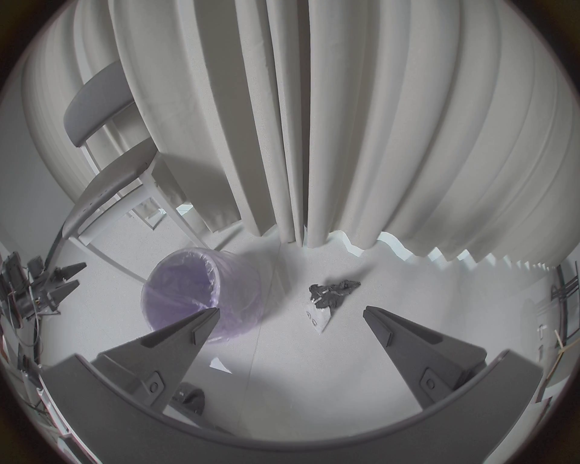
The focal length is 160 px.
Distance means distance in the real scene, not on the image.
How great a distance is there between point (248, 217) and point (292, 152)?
0.31m

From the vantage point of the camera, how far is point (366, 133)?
0.30m

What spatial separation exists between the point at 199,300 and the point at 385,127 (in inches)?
24.88

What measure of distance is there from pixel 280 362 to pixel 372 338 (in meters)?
0.30

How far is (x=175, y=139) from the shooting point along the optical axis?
338mm

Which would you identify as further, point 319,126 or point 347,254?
point 347,254

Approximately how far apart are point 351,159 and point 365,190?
0.09 metres

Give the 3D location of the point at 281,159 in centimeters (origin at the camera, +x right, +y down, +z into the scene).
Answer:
(-1.7, -15.7, 32.0)

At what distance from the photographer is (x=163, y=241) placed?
684 mm

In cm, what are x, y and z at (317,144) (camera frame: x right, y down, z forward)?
(5.5, -16.7, 27.0)

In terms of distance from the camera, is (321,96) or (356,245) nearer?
(321,96)

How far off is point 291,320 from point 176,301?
34.9cm

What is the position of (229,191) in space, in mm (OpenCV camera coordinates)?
(-223, -155, 556)

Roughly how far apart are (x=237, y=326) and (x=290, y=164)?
0.40 meters

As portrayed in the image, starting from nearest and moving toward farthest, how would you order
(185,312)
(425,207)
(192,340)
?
(192,340) < (185,312) < (425,207)

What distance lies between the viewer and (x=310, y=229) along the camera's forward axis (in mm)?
490

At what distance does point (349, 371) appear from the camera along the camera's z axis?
0.36 meters

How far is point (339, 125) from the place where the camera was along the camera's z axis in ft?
0.80

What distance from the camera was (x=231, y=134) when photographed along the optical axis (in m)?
0.31

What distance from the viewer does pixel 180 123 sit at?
315mm

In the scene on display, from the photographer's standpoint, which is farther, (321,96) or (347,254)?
(347,254)

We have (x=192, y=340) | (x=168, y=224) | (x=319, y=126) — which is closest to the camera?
(x=192, y=340)

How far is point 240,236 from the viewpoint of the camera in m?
0.67
